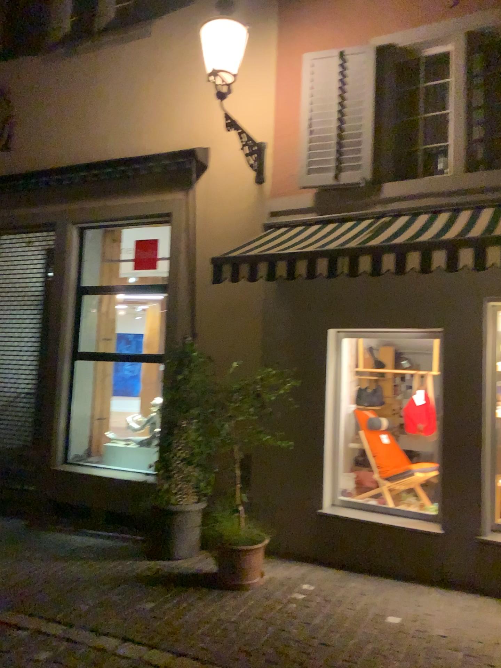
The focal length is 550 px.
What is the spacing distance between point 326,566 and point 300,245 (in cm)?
286

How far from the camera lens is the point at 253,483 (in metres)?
4.98

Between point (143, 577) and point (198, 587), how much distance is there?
0.50m

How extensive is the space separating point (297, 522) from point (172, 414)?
1.49 m

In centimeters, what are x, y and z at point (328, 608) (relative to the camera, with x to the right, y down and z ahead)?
(59, 210, 414)

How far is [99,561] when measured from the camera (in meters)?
4.95

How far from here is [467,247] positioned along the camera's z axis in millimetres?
3738

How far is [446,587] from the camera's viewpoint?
4613 millimetres

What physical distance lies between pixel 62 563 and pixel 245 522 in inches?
65.3

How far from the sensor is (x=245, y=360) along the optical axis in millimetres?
4727

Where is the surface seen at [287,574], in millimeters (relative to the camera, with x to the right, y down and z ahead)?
(324, 2134, 4785)

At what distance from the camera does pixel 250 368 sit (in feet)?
15.5

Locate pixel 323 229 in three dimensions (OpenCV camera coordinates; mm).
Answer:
(629, -825, 4711)

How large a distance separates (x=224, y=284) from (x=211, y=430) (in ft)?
3.99

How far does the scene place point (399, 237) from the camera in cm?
419

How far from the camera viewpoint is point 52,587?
447cm

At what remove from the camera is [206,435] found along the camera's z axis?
14.8 feet

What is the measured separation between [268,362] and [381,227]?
1445 millimetres
